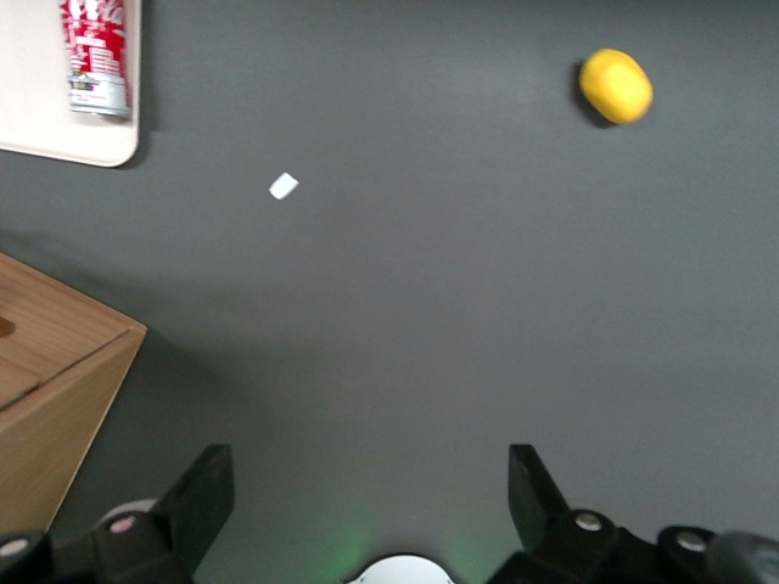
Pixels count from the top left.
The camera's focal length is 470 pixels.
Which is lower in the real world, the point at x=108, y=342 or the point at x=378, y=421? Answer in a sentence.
The point at x=378, y=421 is lower.
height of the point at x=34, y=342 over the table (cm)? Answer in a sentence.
Its height is 11.0 centimeters.
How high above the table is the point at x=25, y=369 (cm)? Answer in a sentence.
It's 14.8 centimeters up.
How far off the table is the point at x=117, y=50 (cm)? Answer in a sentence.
Its height is 1.7 centimeters.
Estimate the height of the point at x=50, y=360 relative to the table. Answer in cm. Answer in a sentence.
Its height is 12.3 centimeters.
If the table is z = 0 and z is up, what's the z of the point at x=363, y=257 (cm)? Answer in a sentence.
It's 0.0 centimeters up.
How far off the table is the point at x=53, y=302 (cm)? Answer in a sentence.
It's 4.1 centimeters up.
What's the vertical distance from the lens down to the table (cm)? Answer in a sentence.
It's 54.6 centimeters up.
